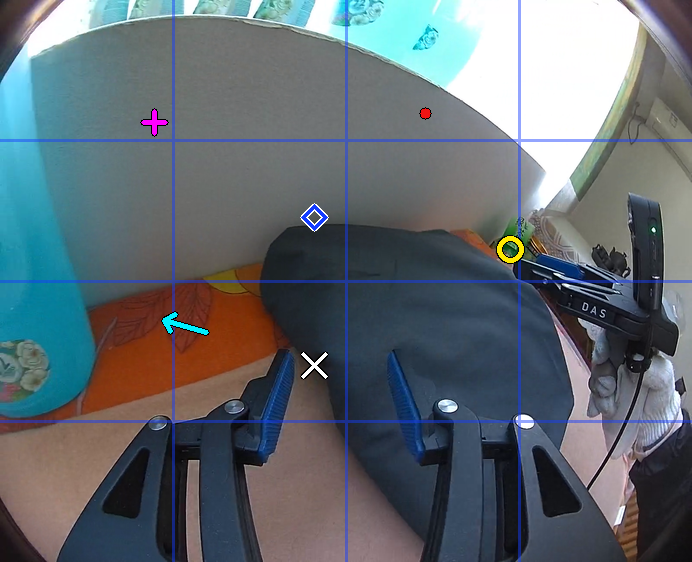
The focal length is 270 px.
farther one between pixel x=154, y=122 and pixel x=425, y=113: pixel x=425, y=113
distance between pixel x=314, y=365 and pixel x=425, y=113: 8.6 inches
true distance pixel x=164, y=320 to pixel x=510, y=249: 21.4 inches
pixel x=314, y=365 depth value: 6.4 inches
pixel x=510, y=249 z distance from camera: 17.4 inches
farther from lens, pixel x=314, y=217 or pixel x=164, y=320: pixel x=314, y=217
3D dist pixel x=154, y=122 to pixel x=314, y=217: 6.0 inches
